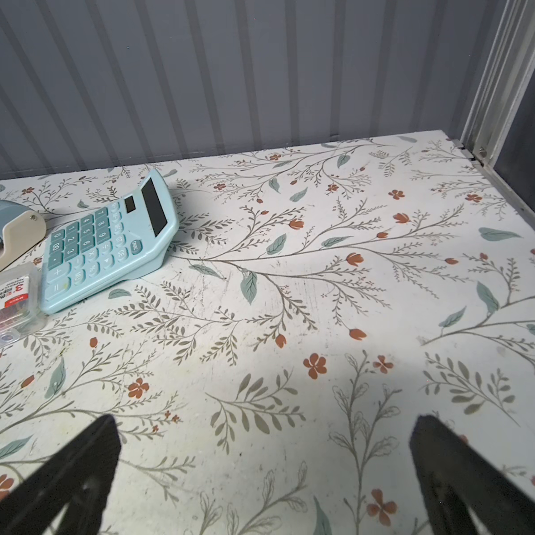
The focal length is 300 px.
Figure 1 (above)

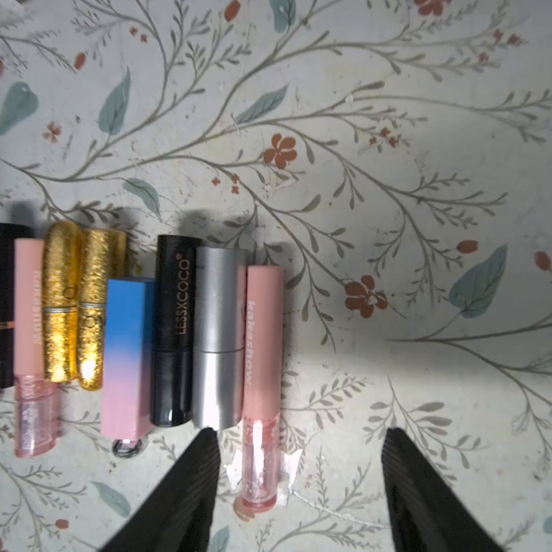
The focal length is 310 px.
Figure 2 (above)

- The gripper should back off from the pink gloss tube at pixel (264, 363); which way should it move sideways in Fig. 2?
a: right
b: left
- a
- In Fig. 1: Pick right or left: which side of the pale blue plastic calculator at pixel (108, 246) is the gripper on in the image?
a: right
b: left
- a
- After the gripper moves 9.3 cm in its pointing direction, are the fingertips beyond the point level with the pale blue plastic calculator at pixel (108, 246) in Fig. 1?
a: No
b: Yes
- a
